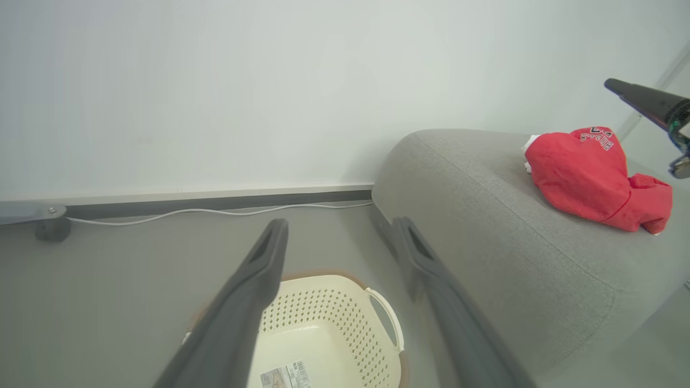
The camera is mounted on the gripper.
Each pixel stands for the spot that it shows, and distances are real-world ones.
From the spot at pixel (253,229) to the spot at pixel (191,213) it is 0.18 metres.
From the spot at pixel (302,17) to the spot at pixel (242,243) it is 0.54 metres.
From the spot at pixel (102,344) to the spot at pixel (371,19) it is 0.84 metres.
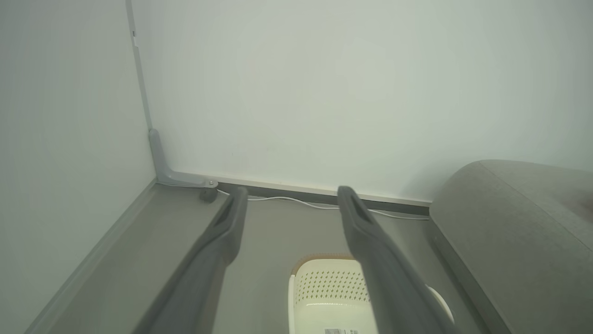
From the spot at pixel (211,50) to the spot at pixel (285,92) it is 0.23 metres.
From the spot at pixel (335,97) to the spot at pixel (459,22) it is 0.37 metres.
From the spot at pixel (408,33) to the spot at pixel (368,42) it is 0.11 metres.
